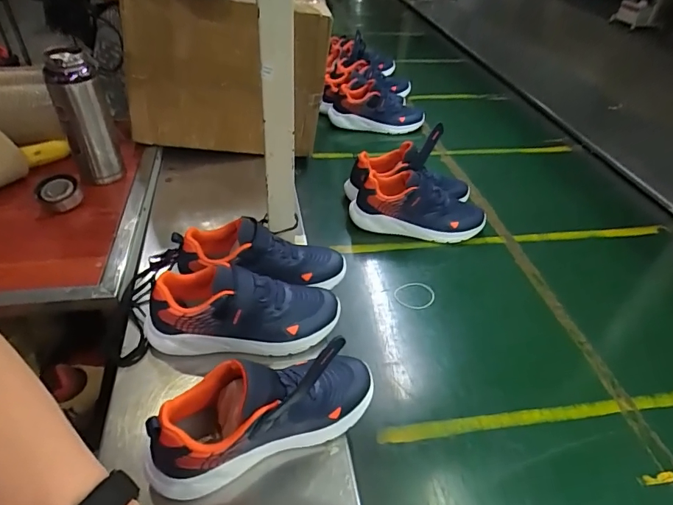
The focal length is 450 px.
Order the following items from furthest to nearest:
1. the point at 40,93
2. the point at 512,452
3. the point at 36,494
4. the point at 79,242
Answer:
the point at 40,93 → the point at 79,242 → the point at 512,452 → the point at 36,494

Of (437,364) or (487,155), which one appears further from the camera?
(487,155)

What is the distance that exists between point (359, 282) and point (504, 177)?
1.853ft

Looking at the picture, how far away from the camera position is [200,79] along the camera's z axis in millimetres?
946

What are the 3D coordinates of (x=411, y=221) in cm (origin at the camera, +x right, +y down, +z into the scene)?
(13.6, -5.5, 80.7)

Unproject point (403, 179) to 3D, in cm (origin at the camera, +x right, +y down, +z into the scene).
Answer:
(12.2, -13.3, 81.7)

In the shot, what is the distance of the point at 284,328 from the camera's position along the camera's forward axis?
0.57 metres

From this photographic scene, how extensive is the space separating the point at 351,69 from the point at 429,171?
0.52 metres

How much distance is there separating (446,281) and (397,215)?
0.488 ft

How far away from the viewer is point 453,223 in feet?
2.66

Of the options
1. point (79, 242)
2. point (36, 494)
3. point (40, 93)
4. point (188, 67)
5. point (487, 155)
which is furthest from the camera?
point (487, 155)

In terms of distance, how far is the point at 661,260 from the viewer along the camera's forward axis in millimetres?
986

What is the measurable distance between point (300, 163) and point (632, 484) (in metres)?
0.80

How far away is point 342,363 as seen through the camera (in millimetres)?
527

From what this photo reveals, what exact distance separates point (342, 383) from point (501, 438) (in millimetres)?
217

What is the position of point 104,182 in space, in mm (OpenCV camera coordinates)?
(-439, -133, 842)

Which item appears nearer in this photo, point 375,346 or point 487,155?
point 375,346

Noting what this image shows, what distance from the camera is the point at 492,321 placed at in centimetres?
66.7

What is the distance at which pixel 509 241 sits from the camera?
83.9cm

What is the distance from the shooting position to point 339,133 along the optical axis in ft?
3.84

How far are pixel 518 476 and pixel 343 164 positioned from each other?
0.71 m

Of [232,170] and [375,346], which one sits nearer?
[375,346]

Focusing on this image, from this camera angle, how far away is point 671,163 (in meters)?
1.12
